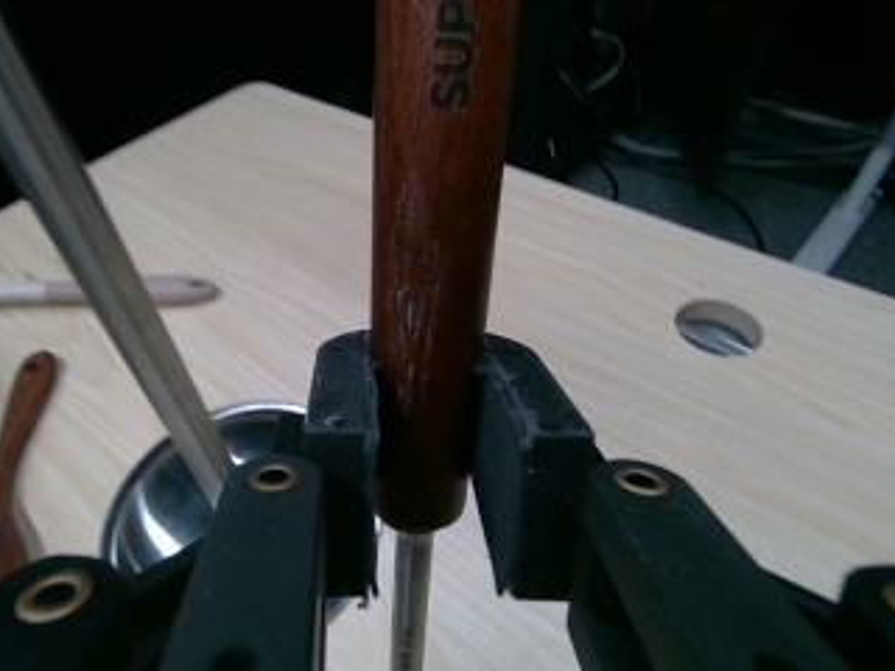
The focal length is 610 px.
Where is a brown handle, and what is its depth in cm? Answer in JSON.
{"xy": [446, 37], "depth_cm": 7.0}
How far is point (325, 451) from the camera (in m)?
0.074
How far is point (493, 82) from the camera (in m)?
0.073
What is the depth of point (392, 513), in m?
0.101
